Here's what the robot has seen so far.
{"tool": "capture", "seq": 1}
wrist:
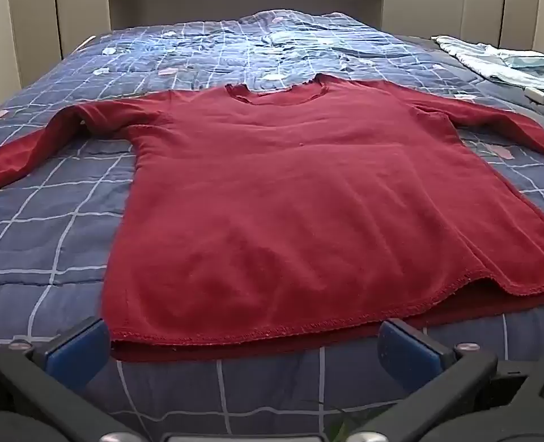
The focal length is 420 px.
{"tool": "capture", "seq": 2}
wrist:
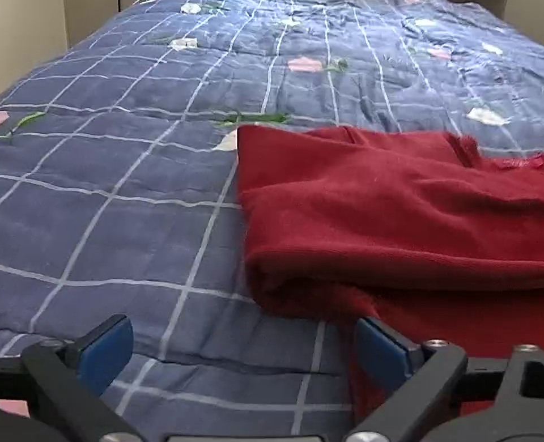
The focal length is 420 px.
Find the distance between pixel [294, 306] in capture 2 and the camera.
Depth: 0.187 meters.
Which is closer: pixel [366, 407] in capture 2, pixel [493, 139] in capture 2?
That's pixel [366, 407] in capture 2.
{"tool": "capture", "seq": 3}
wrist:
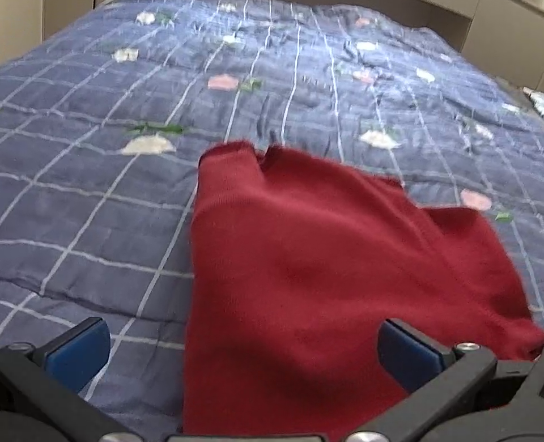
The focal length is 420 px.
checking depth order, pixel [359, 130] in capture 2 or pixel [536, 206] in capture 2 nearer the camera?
Pixel [536, 206] in capture 2.
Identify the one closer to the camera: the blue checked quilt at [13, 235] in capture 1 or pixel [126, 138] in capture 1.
Closer: the blue checked quilt at [13, 235] in capture 1
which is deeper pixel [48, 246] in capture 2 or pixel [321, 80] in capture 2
It's pixel [321, 80] in capture 2.
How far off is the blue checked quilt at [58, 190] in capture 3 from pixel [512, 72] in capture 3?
Approximately 1.986 meters.
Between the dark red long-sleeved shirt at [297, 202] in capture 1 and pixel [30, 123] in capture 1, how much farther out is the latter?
The gap is 0.202 meters.
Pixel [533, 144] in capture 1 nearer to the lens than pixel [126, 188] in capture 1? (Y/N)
N.
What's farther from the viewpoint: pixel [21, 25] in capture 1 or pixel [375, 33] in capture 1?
pixel [21, 25] in capture 1
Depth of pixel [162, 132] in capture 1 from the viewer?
About 0.482 meters.
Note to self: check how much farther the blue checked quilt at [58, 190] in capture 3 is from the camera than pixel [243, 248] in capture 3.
Approximately 0.073 meters.
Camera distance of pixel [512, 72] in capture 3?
1.652 meters from the camera.
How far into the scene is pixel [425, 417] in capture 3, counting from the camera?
Roughly 0.069 meters.
